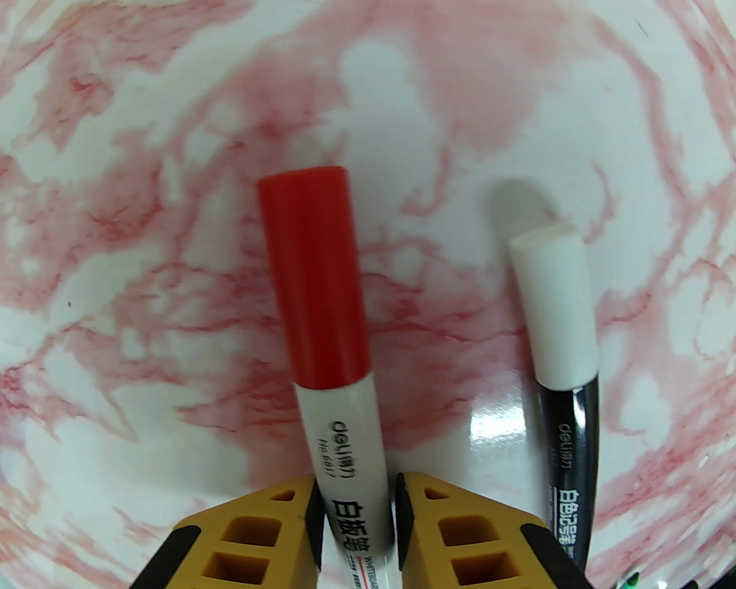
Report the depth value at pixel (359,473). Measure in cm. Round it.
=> About 7 centimeters.
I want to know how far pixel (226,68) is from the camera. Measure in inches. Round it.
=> Roughly 3 inches from the viewpoint.
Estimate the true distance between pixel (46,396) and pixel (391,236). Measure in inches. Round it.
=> About 5 inches, straight-line.
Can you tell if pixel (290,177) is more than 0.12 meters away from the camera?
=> No.
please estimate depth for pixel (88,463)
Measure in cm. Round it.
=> I'd estimate 9 centimeters.
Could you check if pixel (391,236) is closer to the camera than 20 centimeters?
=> Yes.
